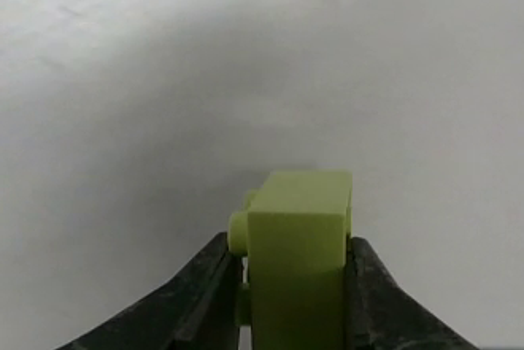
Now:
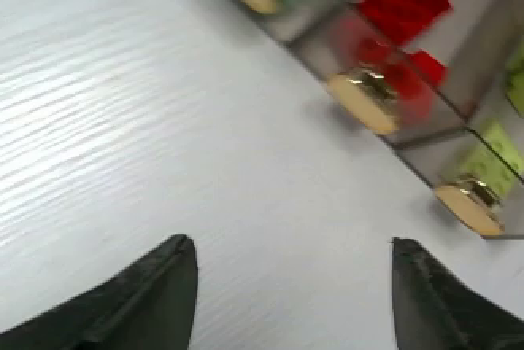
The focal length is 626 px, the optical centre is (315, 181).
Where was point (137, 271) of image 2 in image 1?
on the gripper
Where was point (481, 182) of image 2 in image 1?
out of view
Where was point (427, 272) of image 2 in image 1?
on the gripper
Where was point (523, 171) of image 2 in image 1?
out of view
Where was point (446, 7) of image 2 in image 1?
out of view
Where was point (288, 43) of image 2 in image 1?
out of view
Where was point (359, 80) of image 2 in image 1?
out of view
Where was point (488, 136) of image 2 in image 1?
out of view
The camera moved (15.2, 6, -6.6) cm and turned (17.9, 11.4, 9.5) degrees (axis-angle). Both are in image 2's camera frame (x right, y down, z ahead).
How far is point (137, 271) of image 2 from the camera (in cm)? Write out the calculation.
Match in image 1: it moves with the camera, so can't triangulate
Depth ≈ 11.8 cm
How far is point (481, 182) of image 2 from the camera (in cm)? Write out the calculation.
Match in image 1: out of view, so can't triangulate
Depth ≈ 31.3 cm
